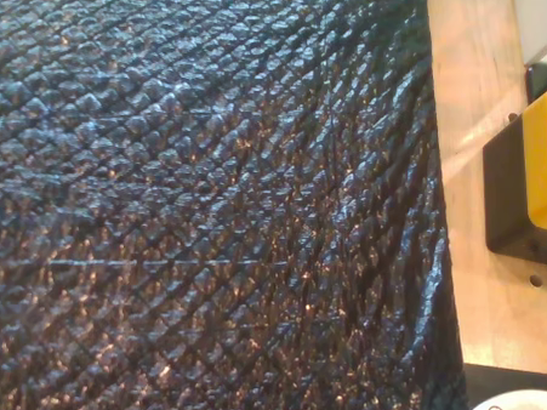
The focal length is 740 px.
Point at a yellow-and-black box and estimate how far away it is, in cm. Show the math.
Position in the image: (531, 163)
Edges: (533, 103), (533, 260)
Apparent span = 260 - 103 = 157 px
True span: about 8.1 cm
Distance from the camera = focal length * true span / apparent span = 740 * 8.1 / 157 = 38.2 cm
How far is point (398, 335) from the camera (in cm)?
26.5
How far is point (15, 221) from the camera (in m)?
0.24
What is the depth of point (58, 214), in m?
0.25
